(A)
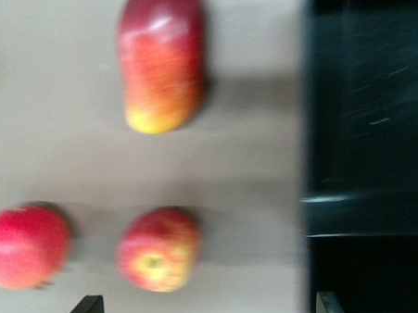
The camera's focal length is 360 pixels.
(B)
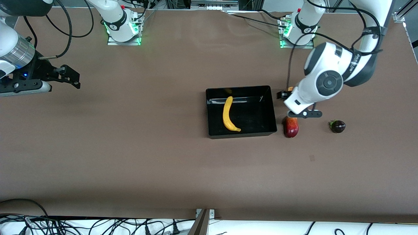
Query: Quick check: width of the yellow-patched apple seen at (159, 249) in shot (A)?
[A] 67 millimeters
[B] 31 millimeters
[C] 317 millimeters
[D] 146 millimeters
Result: [A]
